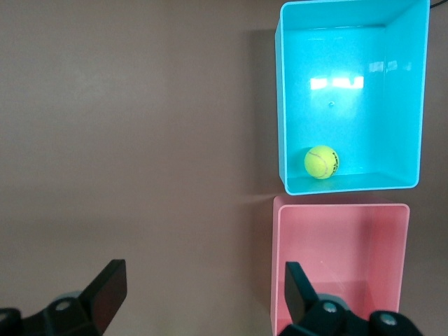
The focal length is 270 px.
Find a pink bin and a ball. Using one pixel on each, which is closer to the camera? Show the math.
Pink bin: pixel (346, 239), depth ≈ 59.9 cm
Ball: pixel (320, 159), depth ≈ 51.9 cm
Comparison: 51.9 < 59.9
Answer: ball
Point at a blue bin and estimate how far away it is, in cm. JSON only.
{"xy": [351, 56], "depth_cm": 54.2}
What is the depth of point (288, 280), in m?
0.139
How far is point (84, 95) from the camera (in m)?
0.550
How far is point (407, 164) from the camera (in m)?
0.498
